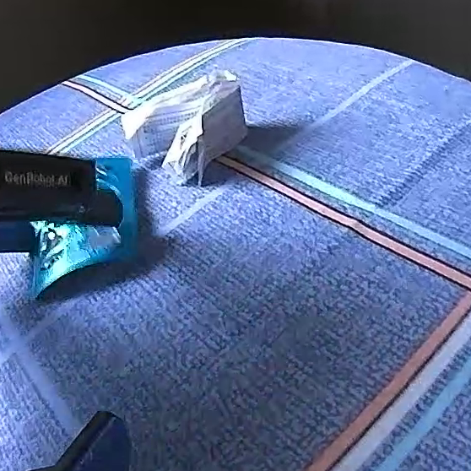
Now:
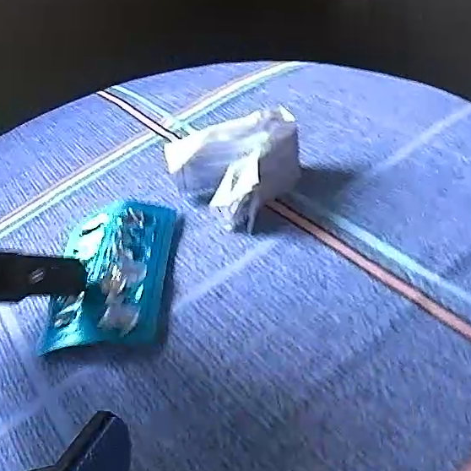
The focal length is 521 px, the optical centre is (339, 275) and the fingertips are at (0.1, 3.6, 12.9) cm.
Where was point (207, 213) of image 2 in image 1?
[162, 172]
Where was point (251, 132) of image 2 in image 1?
[198, 96]
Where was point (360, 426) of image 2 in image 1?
[300, 339]
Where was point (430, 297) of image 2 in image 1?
[365, 224]
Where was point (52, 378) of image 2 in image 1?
[23, 327]
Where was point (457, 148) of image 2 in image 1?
[395, 98]
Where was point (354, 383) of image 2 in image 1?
[294, 302]
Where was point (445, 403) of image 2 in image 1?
[379, 313]
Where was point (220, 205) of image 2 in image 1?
[171, 161]
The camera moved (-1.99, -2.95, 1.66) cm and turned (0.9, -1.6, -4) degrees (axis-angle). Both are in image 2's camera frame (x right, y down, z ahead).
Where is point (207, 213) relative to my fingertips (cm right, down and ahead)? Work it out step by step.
Same point in image 1: (162, 172)
Lens distortion: too large to triangulate
Depth by eye ≈ 29.0 cm
Right of the camera ≈ -7.6 cm
Down from the camera ≈ -3.6 cm
From the fingertips = (right, down, depth) - fingertips = (-7.6, -3.6, 29.0) - (0.1, 3.6, 12.9) = (-7.7, -7.2, 16.1) cm
If I closed now, would that point be between the fingertips? no
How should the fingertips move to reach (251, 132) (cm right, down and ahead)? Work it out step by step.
Same point in image 1: (198, 96)
Lens distortion: too large to triangulate
Depth by eye ≈ 27.8 cm
Right of the camera ≈ -4.9 cm
Down from the camera ≈ -7.9 cm
From the fingertips = (right, down, depth) - fingertips = (-4.9, -7.9, 27.8) - (0.1, 3.6, 12.9) = (-5.0, -11.5, 14.9) cm
If I closed now, would that point be between the fingertips? no
